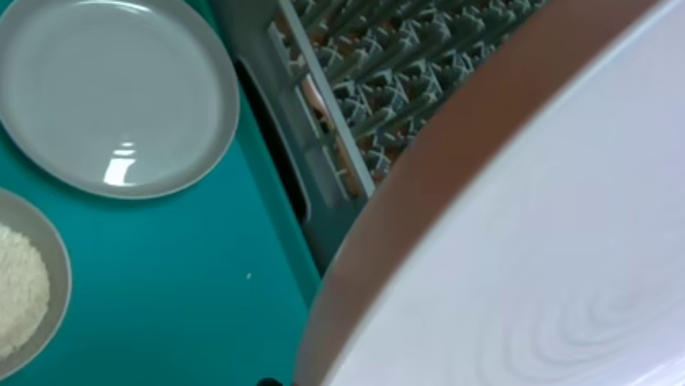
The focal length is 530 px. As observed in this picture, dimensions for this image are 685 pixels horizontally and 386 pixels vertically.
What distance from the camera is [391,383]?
0.116m

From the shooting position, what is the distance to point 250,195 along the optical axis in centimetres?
44.7

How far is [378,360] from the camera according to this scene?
107 mm

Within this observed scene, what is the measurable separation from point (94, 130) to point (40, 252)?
10.4 centimetres

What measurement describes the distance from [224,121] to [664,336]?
35.3 centimetres

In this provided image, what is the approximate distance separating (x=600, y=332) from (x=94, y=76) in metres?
0.383

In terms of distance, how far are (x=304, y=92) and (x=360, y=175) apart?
79mm

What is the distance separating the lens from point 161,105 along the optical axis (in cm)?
42.1

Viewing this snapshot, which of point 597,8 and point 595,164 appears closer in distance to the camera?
point 597,8

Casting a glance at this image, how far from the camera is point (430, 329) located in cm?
11.1

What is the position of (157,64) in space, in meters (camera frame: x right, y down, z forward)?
(-0.152, -0.106, 0.429)

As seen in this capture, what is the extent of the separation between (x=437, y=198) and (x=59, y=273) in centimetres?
32.2

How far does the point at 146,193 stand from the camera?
386mm

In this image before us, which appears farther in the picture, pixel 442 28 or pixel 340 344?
pixel 442 28

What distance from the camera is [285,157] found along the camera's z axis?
0.446 meters

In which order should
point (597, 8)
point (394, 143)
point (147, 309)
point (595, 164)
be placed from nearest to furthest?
point (597, 8) < point (595, 164) < point (147, 309) < point (394, 143)

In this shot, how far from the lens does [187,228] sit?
0.407 meters

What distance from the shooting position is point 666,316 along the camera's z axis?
158mm

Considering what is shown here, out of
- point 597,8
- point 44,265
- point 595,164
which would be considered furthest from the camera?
point 44,265

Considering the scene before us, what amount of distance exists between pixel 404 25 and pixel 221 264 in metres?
0.333

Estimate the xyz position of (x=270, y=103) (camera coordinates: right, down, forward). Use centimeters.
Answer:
(-6.0, -7.3, 44.0)

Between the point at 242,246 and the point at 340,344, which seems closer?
the point at 340,344

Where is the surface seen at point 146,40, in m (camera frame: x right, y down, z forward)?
(-0.162, -0.126, 0.429)
